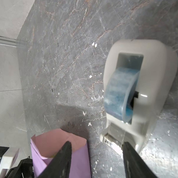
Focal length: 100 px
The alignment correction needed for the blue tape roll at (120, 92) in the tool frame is 1.9 centimetres right and 5.0 centimetres up.
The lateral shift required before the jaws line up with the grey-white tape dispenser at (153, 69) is 4.2 centimetres right.
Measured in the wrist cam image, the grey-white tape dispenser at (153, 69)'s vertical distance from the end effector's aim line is 6.7 centimetres up.
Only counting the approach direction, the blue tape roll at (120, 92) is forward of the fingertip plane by 0.7 centimetres.
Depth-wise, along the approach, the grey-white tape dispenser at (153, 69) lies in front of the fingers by 0.9 centimetres.
